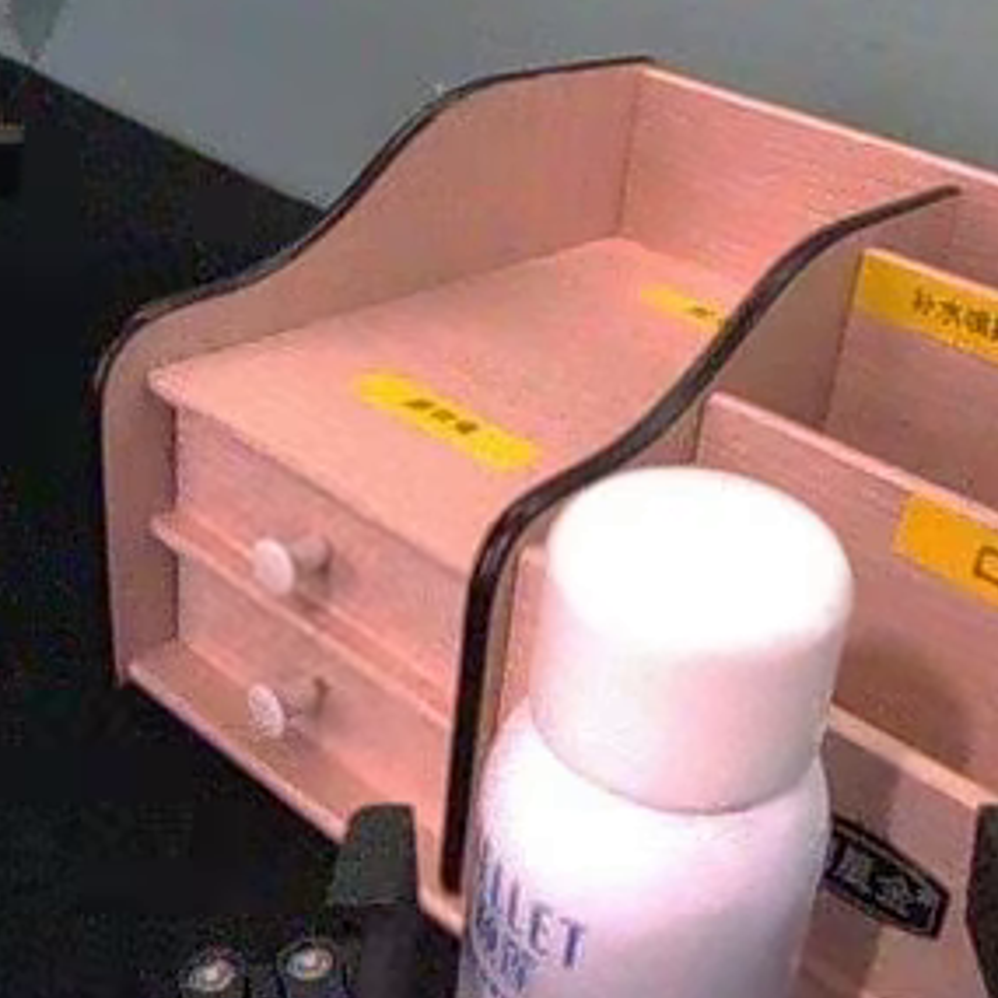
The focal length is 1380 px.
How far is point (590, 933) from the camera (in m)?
0.16
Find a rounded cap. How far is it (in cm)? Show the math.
Position in the image: (698, 586)
Edges: (672, 810), (710, 469)
Size in pixels = √((710 − 672)² + (810 − 469)²) = 343 px
Actual size ≈ 4.0 cm
Depth = focal length × actual size / size in pixels = 1380 × 4.0 / 343 = 16.1 cm
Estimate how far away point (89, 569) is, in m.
0.38
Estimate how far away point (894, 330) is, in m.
0.32
